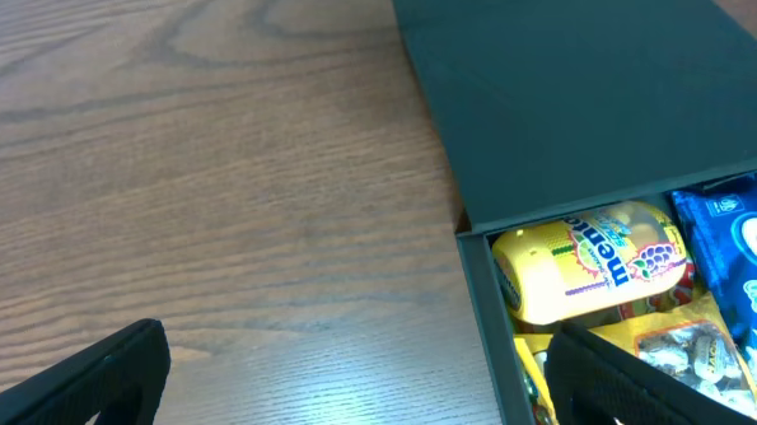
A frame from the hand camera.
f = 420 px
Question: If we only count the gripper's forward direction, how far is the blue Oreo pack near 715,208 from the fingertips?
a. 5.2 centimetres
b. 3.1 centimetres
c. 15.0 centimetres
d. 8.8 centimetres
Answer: c.

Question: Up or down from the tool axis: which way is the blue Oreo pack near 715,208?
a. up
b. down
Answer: b.

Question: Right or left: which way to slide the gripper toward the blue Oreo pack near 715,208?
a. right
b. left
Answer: a.

